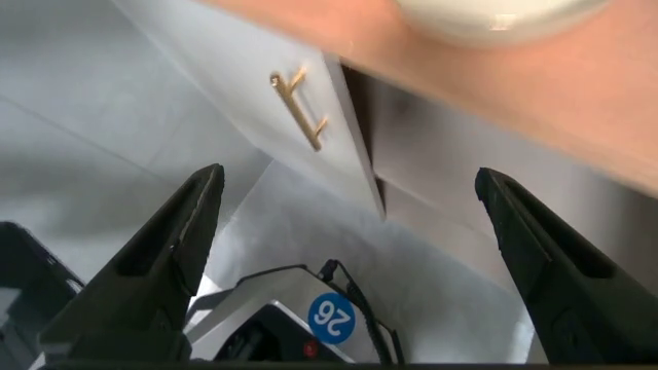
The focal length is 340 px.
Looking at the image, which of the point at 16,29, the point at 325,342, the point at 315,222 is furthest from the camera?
the point at 315,222

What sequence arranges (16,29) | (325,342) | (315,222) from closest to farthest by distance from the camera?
(16,29)
(325,342)
(315,222)

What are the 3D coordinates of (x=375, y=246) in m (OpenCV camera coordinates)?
(0.140, 0.168, 0.884)

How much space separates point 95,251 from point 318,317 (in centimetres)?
48.3

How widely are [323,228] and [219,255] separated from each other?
338 millimetres

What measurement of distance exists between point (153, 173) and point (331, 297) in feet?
1.531

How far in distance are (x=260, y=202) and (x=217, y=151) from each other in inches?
8.98

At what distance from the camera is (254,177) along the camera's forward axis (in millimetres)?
1017

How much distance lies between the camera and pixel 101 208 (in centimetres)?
65.8

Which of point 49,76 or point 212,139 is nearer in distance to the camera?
point 49,76

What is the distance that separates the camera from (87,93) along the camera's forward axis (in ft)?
1.796

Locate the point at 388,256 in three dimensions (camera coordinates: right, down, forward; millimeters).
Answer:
(170, 192, 868)

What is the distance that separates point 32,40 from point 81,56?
0.061m

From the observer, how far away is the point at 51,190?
57.0 centimetres

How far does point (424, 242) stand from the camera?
2.823 feet

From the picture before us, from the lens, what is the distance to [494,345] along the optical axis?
2.463ft

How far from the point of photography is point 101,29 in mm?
520

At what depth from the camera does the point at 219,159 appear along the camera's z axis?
86.9 cm

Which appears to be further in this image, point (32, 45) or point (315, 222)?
point (315, 222)

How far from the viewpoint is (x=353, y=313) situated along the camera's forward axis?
639mm

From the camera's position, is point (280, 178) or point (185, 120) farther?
point (280, 178)

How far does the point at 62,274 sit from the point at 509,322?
85.0cm

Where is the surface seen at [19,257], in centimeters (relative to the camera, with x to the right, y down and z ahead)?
(-36.5, 9.0, 39.5)
